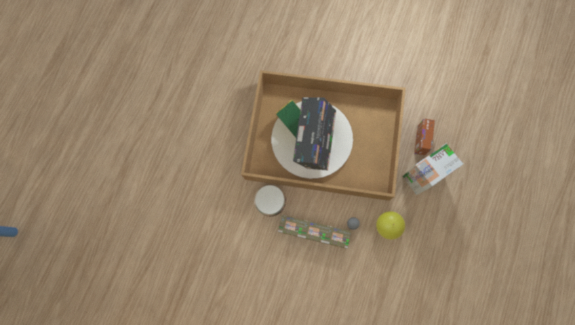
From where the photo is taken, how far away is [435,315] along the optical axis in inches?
40.98

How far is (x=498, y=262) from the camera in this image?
106.1cm

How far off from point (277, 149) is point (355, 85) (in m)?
0.278

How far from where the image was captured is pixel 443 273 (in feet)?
3.486

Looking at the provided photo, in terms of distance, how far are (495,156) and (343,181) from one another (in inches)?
16.58

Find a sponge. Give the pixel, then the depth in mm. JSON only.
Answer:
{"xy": [290, 116], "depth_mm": 1110}

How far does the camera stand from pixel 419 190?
1068mm

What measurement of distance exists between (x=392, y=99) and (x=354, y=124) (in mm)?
131

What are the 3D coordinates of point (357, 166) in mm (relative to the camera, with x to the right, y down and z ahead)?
(193, 12, 1134)

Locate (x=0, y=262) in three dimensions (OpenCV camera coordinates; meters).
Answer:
(-0.797, 0.278, 1.135)

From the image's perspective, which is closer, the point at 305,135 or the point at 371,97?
the point at 305,135

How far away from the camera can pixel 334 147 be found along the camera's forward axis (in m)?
1.144

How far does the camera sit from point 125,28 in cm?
127.5

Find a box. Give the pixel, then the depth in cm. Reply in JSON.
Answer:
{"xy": [314, 231], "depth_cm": 106.7}

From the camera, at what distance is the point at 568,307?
1028mm

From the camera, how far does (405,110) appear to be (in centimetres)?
116.5

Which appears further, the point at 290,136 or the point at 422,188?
the point at 290,136

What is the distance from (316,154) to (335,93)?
0.900ft
